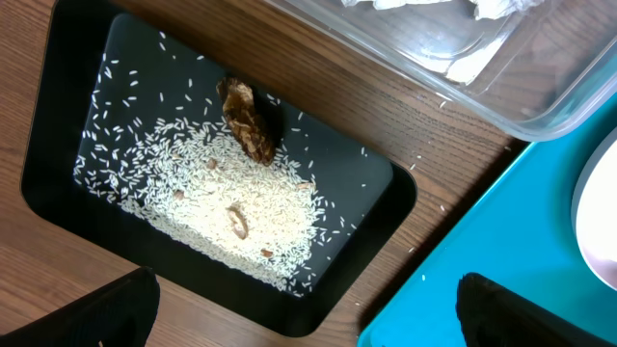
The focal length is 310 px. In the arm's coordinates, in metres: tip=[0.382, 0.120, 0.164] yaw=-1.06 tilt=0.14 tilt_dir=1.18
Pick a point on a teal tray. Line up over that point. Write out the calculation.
Teal tray: at (511, 241)
Spot straight below the gripper: (326, 145)
Gap right in the image ≈ 0.161 m
Gap up in the image ≈ -0.080 m
Image right, in the arm's axes = (cos(yaw), sin(yaw)) = (cos(-1.06), sin(-1.06)) = (0.489, -0.872)
Image up, in the arm's axes = (-sin(yaw), cos(yaw)) = (0.872, 0.489)
Move = gap right × image right + gap up × image up = 0.161 × (0.489, -0.872) + (-0.080) × (0.872, 0.489) = (0.009, -0.180) m
Goal = tip + move = (0.382, 0.120) + (0.009, -0.180) = (0.391, -0.060) m
Length of the move = √(0.009² + (-0.180)²) = 0.180 m
Lined up already (within 0.02 m)? 0.180 ≥ 0.02, so no
